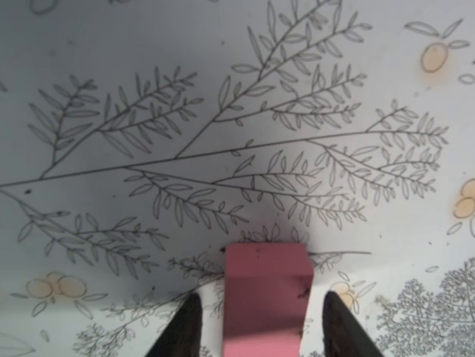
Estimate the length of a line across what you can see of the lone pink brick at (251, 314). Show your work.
Physical span ≈ 2.8 cm
Opposite edges: (223, 313), (304, 316)
Span in pixels = √((304 − 223)² + (316 − 313)²) = 81 px
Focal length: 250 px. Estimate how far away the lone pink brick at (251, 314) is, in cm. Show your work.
Distance = focal length × physical span ÷ span in pixels = 250 × 2.8 ÷ 81 = 8.6 cm
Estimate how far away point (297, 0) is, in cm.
6.8
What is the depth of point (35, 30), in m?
0.06
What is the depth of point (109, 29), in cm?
6.5
